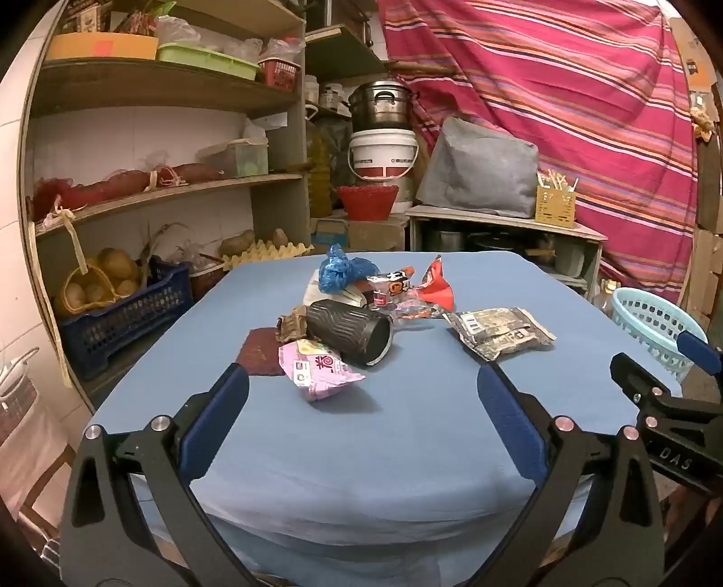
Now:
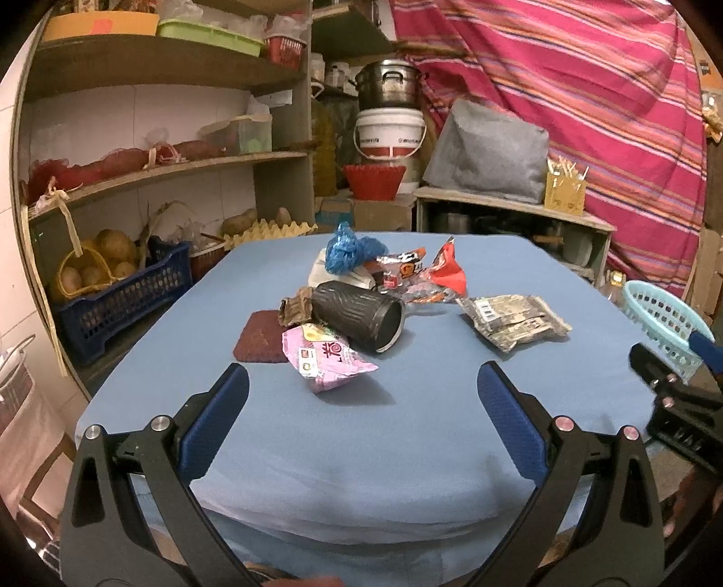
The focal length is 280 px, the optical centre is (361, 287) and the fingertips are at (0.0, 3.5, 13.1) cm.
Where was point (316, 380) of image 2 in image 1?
[310, 390]
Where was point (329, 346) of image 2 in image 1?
[322, 359]
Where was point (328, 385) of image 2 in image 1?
[320, 394]
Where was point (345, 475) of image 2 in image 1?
[340, 477]
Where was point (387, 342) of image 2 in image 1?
[376, 355]
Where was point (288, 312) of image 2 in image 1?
[285, 329]
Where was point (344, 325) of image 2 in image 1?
[336, 340]
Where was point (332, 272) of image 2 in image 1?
[325, 291]
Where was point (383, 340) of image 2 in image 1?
[372, 353]
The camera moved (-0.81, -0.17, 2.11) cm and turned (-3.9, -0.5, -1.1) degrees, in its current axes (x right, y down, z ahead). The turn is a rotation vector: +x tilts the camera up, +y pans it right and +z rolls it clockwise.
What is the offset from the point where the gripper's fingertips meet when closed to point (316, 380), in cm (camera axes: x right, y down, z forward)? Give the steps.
Same point in image 1: (310, 390)
Lens distortion: too large to triangulate
Depth by eye ≈ 20.0 cm
Right of the camera ≈ -3.4 cm
Down from the camera ≈ 7.0 cm
Offset = (right, down, depth) − fingertips = (-3.4, 7.0, 20.0) − (0.0, 3.5, 13.1) = (-3.4, 3.5, 6.9) cm
Between the fingers? no
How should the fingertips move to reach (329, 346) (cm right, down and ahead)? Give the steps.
Same point in image 1: (322, 359)
Lens distortion: small
Corrected for the turn = (322, 359) rotated by (3.9, 0.5, 1.1) degrees = (324, 338)
Shift in y = 338 − 346 = -8 px, too small to triangulate
Depth by eye ≈ 23.3 cm
Right of the camera = (x − centre x) × depth / focal length = (329 − 361) × 23.3 / 280 = -2.7 cm
Down from the camera = (y − centre y) × depth / focal length = (346 − 287) × 23.3 / 280 = 4.9 cm
Offset = (right, down, depth) − fingertips = (-2.7, 4.9, 23.3) − (0.0, 3.5, 13.1) = (-2.7, 1.4, 10.2) cm
Between the fingers? no
